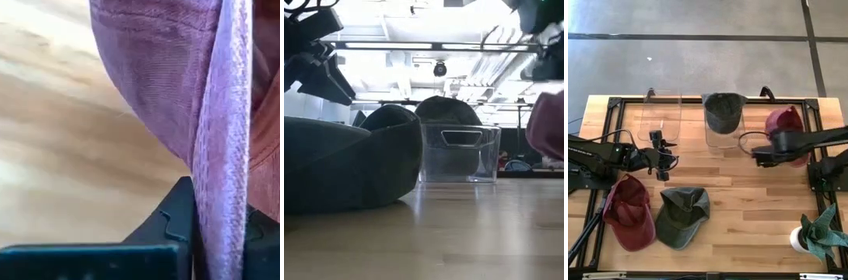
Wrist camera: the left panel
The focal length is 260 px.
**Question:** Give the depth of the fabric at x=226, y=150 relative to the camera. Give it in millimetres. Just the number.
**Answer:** 65

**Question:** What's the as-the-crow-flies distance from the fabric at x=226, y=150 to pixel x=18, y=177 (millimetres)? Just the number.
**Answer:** 192

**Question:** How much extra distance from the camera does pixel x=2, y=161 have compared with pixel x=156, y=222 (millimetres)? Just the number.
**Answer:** 148

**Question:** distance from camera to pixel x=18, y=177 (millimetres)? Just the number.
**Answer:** 216

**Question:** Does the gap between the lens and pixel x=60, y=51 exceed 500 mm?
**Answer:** nope

